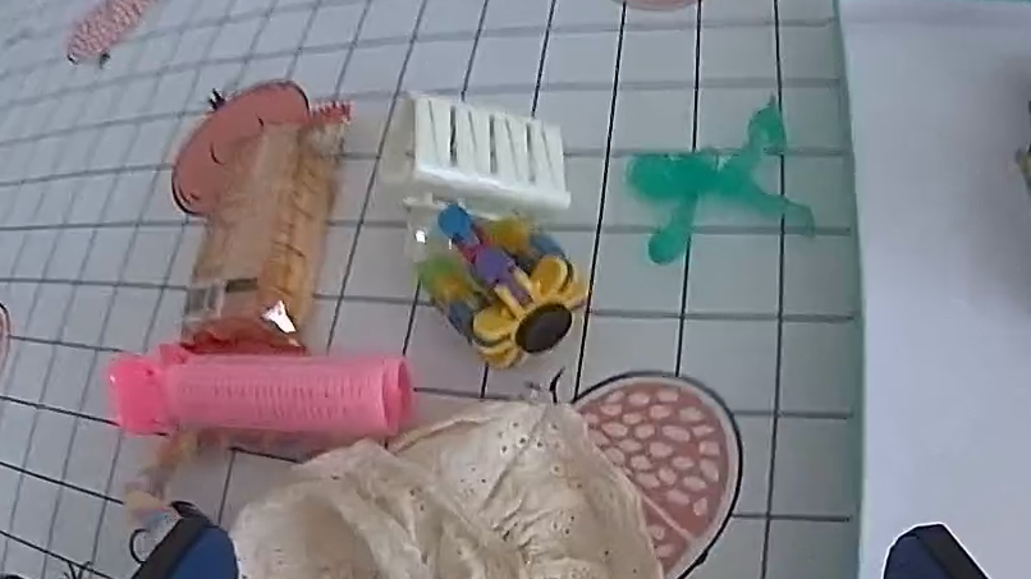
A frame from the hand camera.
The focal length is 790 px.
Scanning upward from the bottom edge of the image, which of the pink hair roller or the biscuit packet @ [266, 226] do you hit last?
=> The biscuit packet.
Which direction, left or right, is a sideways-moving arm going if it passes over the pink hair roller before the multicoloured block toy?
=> Right.
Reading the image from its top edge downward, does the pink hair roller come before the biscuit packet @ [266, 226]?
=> No.
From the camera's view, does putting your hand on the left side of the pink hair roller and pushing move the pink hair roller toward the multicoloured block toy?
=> Yes.
